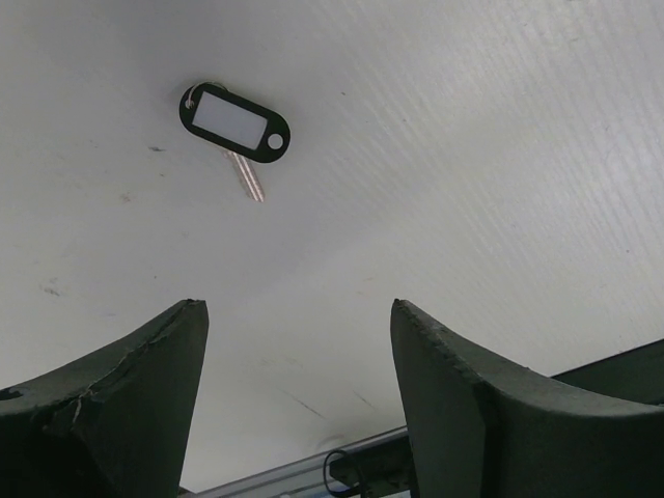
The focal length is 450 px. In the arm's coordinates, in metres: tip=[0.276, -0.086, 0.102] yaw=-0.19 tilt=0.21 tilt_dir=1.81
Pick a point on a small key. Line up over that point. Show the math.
Small key: pixel (242, 163)
Where the gripper would land: (314, 179)
Gap right in the picture ~ -0.034 m
Gap up in the picture ~ 0.007 m
Picture right, in the arm's axes = (cos(yaw), sin(yaw)) = (cos(-0.19), sin(-0.19)) = (0.982, -0.189)
Picture up, in the arm's axes = (-sin(yaw), cos(yaw)) = (0.189, 0.982)
Move = gap right * picture right + gap up * picture up = -0.034 * (0.982, -0.189) + 0.007 * (0.189, 0.982) = (-0.032, 0.013) m
Target = tip + move = (0.276, -0.086) + (-0.032, 0.013) = (0.244, -0.073) m
Length of the move = sqrt((-0.032)**2 + 0.013**2) = 0.035 m
Already lined up (within 0.02 m)? 0.035 >= 0.02, so no
